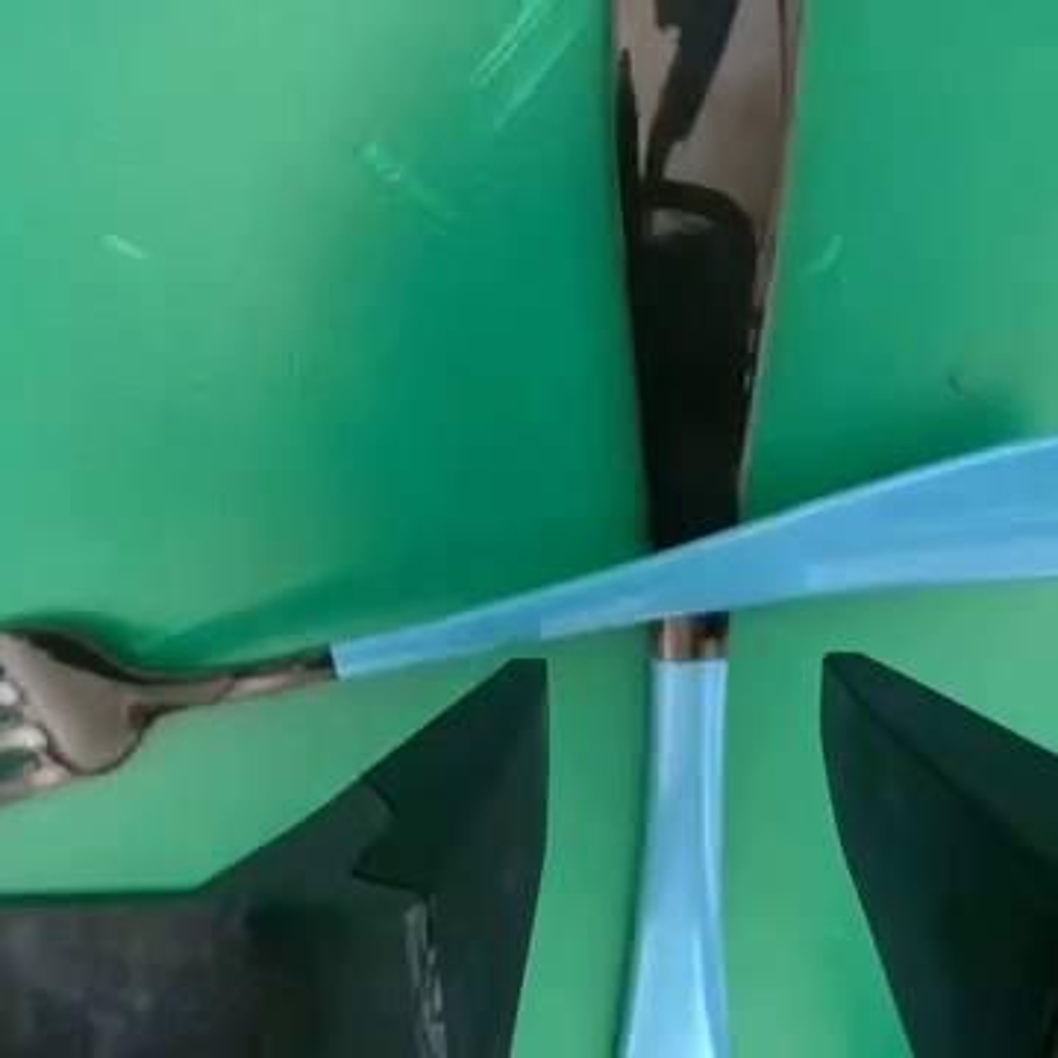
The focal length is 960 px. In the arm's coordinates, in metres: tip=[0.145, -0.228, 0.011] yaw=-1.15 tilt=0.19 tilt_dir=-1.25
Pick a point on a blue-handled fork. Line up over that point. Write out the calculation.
Blue-handled fork: pixel (527, 601)
Where the gripper would land: (654, 650)
Gap right in the image ~ -0.016 m
Gap up in the image ~ 0.008 m
Image right, in the arm's axes = (cos(yaw), sin(yaw)) = (cos(-1.15), sin(-1.15)) = (0.408, -0.913)
Image up, in the arm's axes = (-sin(yaw), cos(yaw)) = (0.913, 0.408)
Move = gap right * image right + gap up * image up = -0.016 * (0.408, -0.913) + 0.008 * (0.913, 0.408) = (0.001, 0.018) m
Target = tip + move = (0.145, -0.228) + (0.001, 0.018) = (0.146, -0.210) m
Distance to move = sqrt(0.001**2 + 0.018**2) = 0.018 m
Lined up to begin with (within 0.02 m)? 0.018 < 0.02, so yes
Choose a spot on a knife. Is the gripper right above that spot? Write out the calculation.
Knife: pixel (683, 324)
Where the gripper would land: (654, 650)
Gap right in the image ~ 0.003 m
Gap up in the image ~ 0.041 m
Image right, in the arm's axes = (cos(yaw), sin(yaw)) = (cos(-1.15), sin(-1.15)) = (0.408, -0.913)
Image up, in the arm's axes = (-sin(yaw), cos(yaw)) = (0.913, 0.408)
Move = gap right * image right + gap up * image up = 0.003 * (0.408, -0.913) + 0.041 * (0.913, 0.408) = (0.039, 0.014) m
Target = tip + move = (0.145, -0.228) + (0.039, 0.014) = (0.184, -0.214) m
Distance to move = sqrt(0.039**2 + 0.014**2) = 0.041 m
Lined up (within 0.02 m)? 0.041 >= 0.02, so no
